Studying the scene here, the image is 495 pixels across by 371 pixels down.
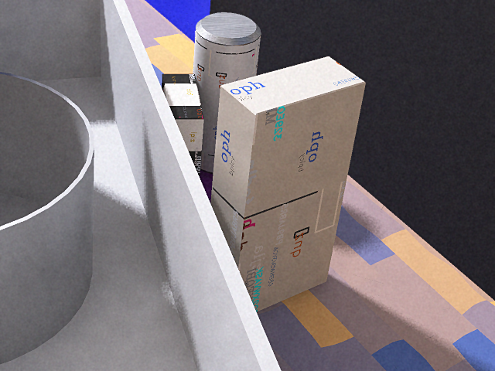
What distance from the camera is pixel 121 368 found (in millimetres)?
586

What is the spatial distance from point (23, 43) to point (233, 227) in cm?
36.4

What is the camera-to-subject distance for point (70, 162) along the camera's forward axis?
2.155 ft

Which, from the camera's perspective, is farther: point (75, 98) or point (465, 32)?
point (465, 32)

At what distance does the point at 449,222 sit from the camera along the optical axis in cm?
109.8

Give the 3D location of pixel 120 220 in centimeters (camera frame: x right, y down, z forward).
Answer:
(-10.3, 2.8, 70.8)

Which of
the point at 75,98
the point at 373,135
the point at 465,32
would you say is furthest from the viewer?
the point at 373,135

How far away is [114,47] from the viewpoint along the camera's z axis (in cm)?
78.2

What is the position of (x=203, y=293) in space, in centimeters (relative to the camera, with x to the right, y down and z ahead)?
(-2.8, 6.8, 55.0)

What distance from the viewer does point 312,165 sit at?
58.4cm

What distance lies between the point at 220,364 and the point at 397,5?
26.16 inches

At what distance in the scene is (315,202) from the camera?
1.998 ft

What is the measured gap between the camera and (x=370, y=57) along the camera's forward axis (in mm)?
1140

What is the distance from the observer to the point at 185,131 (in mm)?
677

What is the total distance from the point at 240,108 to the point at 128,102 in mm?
230

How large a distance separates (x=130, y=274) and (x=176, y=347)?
0.262ft

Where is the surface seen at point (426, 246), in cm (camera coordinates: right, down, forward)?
(14.7, 5.0, 72.3)

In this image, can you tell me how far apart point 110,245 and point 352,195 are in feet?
0.721

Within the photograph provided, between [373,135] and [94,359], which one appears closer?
[94,359]

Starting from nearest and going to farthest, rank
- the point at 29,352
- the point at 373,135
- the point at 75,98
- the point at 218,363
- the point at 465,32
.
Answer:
the point at 218,363, the point at 29,352, the point at 75,98, the point at 465,32, the point at 373,135

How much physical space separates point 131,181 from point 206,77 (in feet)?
0.372

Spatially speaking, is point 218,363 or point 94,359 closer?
point 218,363

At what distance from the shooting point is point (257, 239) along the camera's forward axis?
0.594 metres
